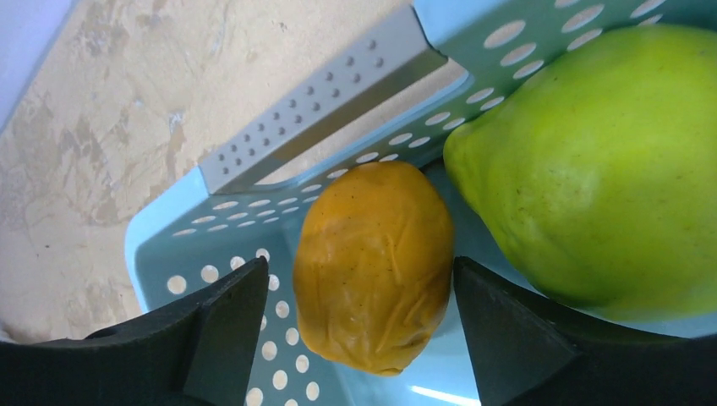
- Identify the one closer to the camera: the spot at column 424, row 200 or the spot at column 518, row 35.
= spot at column 518, row 35
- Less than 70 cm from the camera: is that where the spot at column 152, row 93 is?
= yes
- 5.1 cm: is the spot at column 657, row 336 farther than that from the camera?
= yes
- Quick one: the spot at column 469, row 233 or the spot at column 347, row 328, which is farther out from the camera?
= spot at column 469, row 233
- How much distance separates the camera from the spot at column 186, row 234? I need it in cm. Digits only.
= 14.6
